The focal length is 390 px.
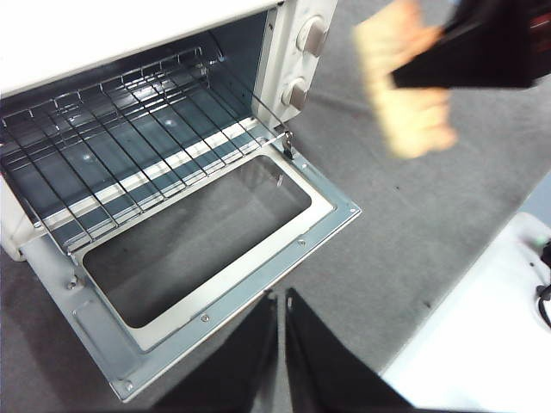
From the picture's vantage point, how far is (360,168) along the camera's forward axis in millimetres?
527

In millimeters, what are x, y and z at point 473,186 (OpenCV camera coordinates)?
(270, -29, 552)

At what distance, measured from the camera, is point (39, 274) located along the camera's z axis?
329 mm

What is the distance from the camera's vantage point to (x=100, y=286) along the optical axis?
1.220 feet

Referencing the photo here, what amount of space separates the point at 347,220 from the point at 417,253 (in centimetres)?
11.1

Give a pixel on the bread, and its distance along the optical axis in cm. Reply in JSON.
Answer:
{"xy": [409, 113], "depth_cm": 23.7}

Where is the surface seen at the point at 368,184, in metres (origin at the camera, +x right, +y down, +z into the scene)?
(0.113, -0.030, 0.514)

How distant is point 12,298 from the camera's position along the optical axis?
35.0cm

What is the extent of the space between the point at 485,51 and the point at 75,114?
0.400 metres

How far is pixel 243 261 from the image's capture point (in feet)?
1.227

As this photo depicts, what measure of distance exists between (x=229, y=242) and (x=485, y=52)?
0.298m

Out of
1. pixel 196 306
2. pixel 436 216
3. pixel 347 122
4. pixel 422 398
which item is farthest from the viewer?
pixel 347 122

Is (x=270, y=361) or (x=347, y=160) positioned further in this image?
(x=347, y=160)

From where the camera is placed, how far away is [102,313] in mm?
320

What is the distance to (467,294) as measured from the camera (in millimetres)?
450

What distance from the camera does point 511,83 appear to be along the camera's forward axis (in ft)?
0.690

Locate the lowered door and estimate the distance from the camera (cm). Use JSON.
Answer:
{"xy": [323, 225], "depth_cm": 41.3}

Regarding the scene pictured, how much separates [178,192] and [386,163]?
0.291 metres

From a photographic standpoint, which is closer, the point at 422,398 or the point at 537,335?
the point at 422,398
